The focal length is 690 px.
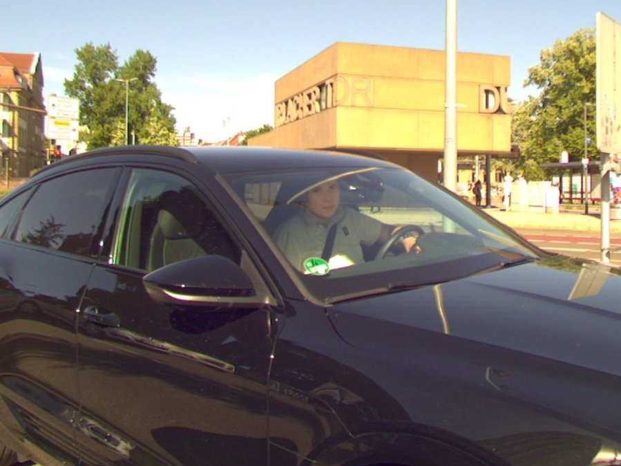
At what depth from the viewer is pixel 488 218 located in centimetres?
317

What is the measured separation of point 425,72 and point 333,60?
4502mm

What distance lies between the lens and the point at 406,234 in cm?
370

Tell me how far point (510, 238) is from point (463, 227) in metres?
0.23

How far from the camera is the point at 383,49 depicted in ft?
102

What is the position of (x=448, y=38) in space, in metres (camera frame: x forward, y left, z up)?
(9.55, -1.98, 2.69)

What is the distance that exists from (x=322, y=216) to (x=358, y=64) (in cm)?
2866

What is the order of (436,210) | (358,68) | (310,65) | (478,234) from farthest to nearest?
(310,65)
(358,68)
(436,210)
(478,234)

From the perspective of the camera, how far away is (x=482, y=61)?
107ft

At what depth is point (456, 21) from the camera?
9.42m

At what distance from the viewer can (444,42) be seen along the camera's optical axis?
31.2 feet

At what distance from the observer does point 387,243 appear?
11.8 ft

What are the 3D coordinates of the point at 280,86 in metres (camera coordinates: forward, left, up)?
(41.20, 1.77, 8.56)

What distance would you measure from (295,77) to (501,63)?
1116cm

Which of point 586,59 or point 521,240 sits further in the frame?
point 586,59

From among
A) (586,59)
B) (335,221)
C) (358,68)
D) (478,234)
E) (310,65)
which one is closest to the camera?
(478,234)

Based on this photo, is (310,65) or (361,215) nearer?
(361,215)

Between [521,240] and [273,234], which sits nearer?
[521,240]

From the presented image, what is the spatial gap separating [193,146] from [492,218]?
1.39 metres

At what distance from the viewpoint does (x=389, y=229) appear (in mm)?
3697

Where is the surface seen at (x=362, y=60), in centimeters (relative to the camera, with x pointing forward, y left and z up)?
(3105, -244, 769)

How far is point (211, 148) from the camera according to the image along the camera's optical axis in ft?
10.2

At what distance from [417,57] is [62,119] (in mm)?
20798
